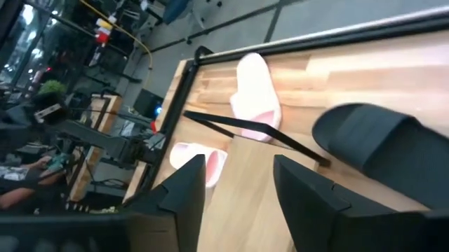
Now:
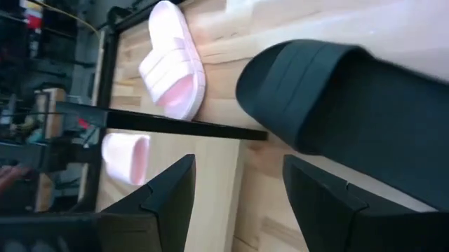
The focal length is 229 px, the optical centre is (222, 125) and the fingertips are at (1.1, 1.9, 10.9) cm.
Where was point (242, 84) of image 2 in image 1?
[318, 126]
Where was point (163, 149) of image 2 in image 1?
[241, 162]
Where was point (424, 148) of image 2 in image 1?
out of view
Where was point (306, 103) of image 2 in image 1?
[374, 145]
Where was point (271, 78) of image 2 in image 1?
[345, 125]
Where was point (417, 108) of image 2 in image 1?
[448, 160]
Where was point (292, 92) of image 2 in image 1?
[364, 136]
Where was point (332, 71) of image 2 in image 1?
[393, 129]
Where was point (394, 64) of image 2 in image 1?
[435, 131]
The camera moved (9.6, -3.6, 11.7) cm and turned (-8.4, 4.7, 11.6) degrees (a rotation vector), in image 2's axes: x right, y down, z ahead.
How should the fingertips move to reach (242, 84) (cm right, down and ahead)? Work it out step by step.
Same point in image 1: (318, 126)
Lens distortion: small
With the camera's turn undone = (318, 126) rotated by (8.4, -4.7, -11.6) degrees = (293, 76)
Disparity in x = 293 - 242 = 51 px
Pixels from centre = 293 - 222 = 71 px
Depth = (focal length * move right - pixels from centre * move ahead) / disparity = (229 * 9.6 - 71 * 11.7) / 51 = (2198.4 - 830.7) / 51 = 1367.7 / 51 = 26.8 cm
Right of the camera = (x - centre x) * depth / focal length = (242 - 222) * 26.8 / 229 = 2.3 cm
Down from the camera = (y - centre y) * depth / focal length = (84 - 125) * 26.8 / 229 = -4.8 cm
Offset = (right, down, depth) - fingertips = (2.3, -4.8, 26.8) - (1.1, 1.9, 10.9) = (1.2, -6.7, 15.9) cm
Between the fingers? no
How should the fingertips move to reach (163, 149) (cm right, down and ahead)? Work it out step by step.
Same point in image 1: (241, 162)
Lens distortion: small
With the camera's turn undone = (241, 162) rotated by (8.4, -4.7, -11.6) degrees = (226, 126)
Disparity in x = 226 - 163 = 63 px
Pixels from centre = 226 - 222 = 4 px
Depth = (focal length * move right - pixels from centre * move ahead) / disparity = (229 * 9.6 - 4 * 11.7) / 63 = (2198.4 - 46.8) / 63 = 2151.6 / 63 = 34.2 cm
Right of the camera = (x - centre x) * depth / focal length = (163 - 222) * 34.2 / 229 = -8.8 cm
Down from the camera = (y - centre y) * depth / focal length = (149 - 125) * 34.2 / 229 = 3.6 cm
Offset = (right, down, depth) - fingertips = (-8.8, 3.6, 34.2) - (1.1, 1.9, 10.9) = (-9.9, 1.7, 23.3) cm
Between the fingers? no
